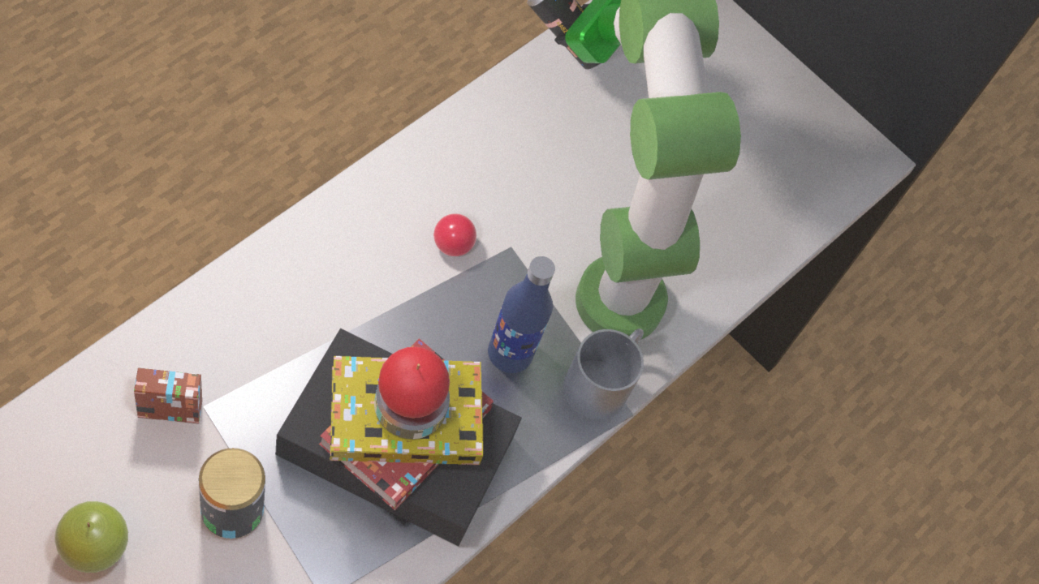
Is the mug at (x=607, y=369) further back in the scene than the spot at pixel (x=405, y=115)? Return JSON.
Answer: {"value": false}
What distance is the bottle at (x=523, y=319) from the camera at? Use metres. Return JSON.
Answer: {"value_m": 1.80}
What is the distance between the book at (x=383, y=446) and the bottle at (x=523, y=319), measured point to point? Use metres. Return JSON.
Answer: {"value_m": 0.23}
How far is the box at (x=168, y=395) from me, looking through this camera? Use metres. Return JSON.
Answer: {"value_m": 1.76}
